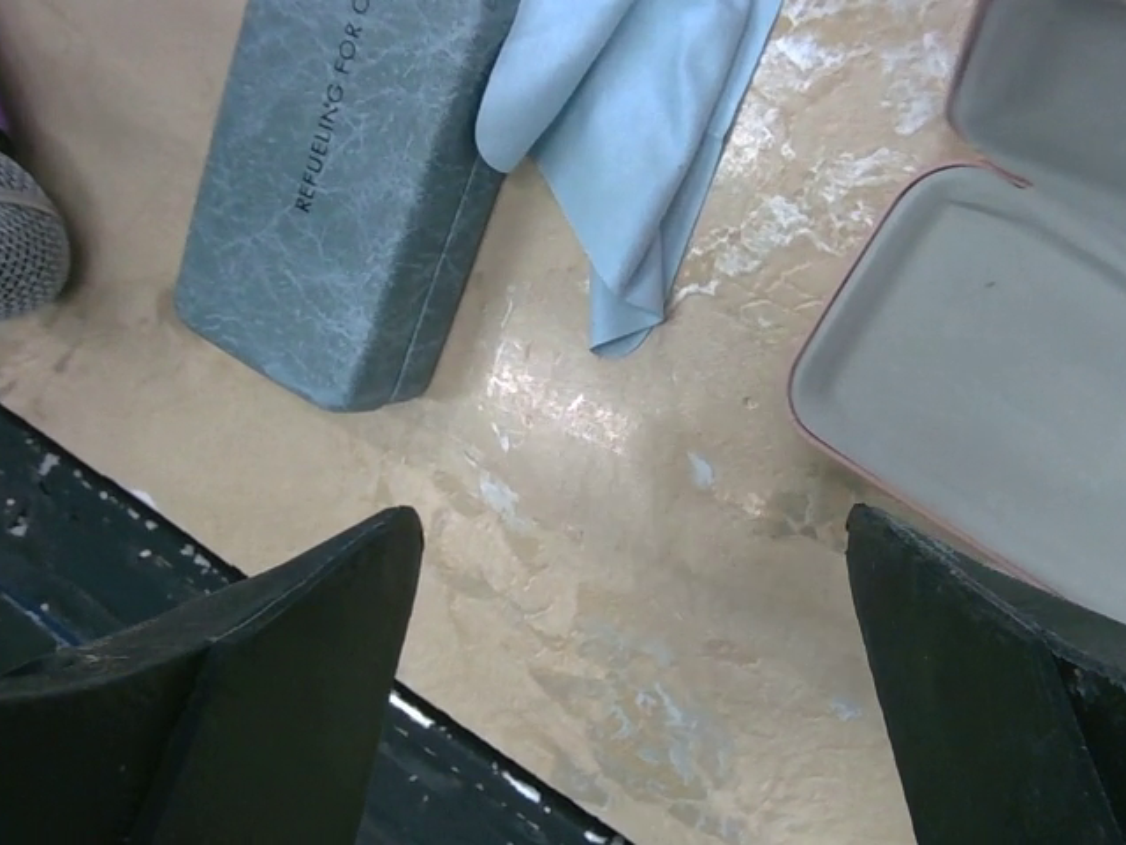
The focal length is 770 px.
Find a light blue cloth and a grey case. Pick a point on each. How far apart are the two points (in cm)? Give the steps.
Light blue cloth: at (618, 83), depth ≈ 18.4 cm
Grey case: at (349, 183), depth ≈ 18.3 cm
Difference across the image ≈ 6.9 cm
Depth difference = 18.4 - 18.3 = 0.1 cm
Distance = √(difference across the image² + depth difference²) = √(6.9² + 0.1²) = 6.9 cm
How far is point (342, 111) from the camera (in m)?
0.181
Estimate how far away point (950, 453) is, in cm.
17.8
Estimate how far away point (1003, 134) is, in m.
0.151
